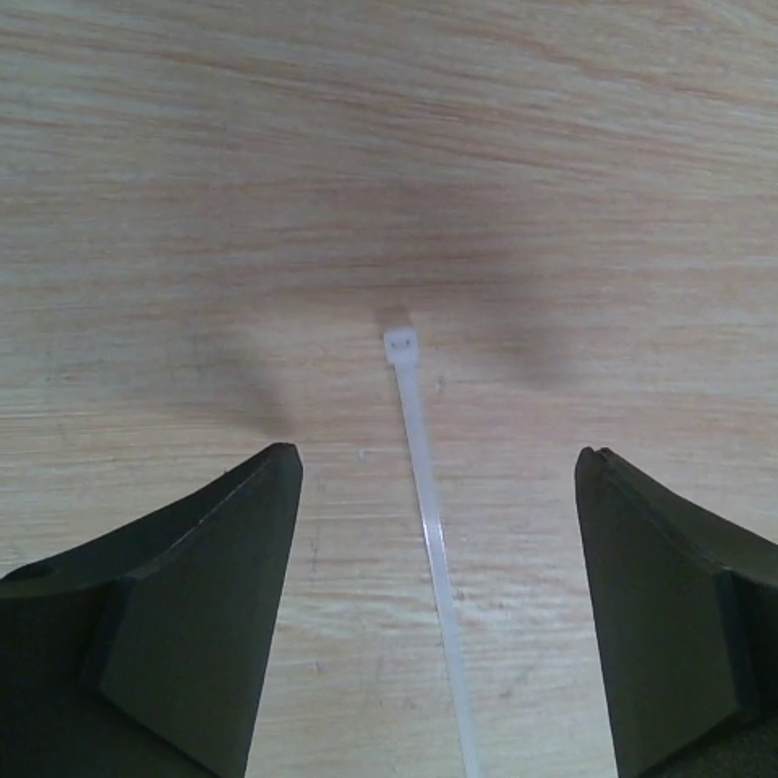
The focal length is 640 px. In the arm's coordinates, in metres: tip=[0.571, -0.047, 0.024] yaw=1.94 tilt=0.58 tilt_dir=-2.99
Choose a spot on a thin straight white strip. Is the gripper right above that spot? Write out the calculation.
Thin straight white strip: pixel (402, 341)
Where the gripper would land: (398, 441)
Error right in the picture ≈ 0.001 m
Error up in the picture ≈ 0.027 m
Picture right, in the arm's axes = (cos(yaw), sin(yaw)) = (cos(1.94), sin(1.94)) = (-0.361, 0.933)
Picture up, in the arm's axes = (-sin(yaw), cos(yaw)) = (-0.933, -0.361)
Move = error right · picture right + error up · picture up = 0.001 · (-0.361, 0.933) + 0.027 · (-0.933, -0.361) = (-0.026, -0.009) m
Target = tip + move = (0.571, -0.047) + (-0.026, -0.009) = (0.545, -0.056) m
Length of the move = √((-0.026)² + (-0.009)²) = 0.028 m
Lined up (within 0.02 m)? 0.028 ≥ 0.02, so no
